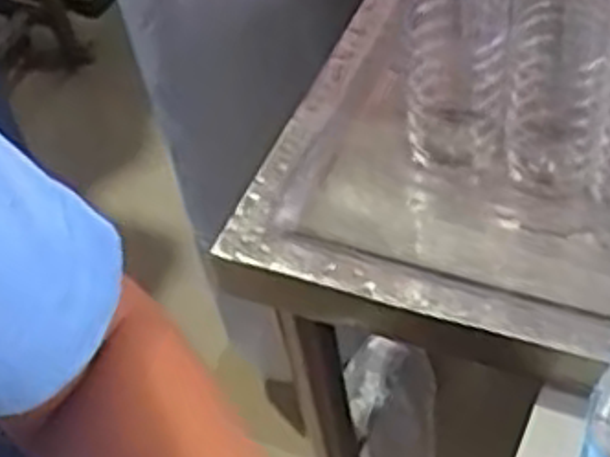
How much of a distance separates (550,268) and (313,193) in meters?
0.161

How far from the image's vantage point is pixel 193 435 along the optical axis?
1.115 ft

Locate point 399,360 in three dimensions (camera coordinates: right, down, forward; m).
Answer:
(0.086, 0.120, 0.942)

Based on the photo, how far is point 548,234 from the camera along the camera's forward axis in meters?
0.644

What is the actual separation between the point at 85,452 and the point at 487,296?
309 mm

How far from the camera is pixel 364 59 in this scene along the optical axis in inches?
30.44

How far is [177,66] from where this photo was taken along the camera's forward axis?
3.726 ft

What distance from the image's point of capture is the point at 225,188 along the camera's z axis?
1.214 m

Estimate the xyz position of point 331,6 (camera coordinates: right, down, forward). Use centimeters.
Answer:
(2.9, -21.0, 102.8)

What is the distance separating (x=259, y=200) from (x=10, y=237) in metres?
0.351

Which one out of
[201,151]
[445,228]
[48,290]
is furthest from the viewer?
[201,151]

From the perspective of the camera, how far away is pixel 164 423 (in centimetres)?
34.6

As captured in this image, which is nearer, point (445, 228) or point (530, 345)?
point (530, 345)

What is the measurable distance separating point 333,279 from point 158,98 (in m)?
0.577

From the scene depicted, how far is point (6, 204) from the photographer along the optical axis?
33.1 centimetres

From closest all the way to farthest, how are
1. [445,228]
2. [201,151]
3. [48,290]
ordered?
1. [48,290]
2. [445,228]
3. [201,151]

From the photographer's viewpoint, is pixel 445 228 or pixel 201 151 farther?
pixel 201 151

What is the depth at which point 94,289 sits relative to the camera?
1.196 feet

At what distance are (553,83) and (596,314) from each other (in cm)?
14.6

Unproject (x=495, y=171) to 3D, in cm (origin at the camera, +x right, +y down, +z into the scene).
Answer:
(12.4, -3.7, 67.8)

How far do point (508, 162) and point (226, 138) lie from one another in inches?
21.55

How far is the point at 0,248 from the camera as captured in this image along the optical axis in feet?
1.074

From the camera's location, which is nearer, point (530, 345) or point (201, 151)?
point (530, 345)
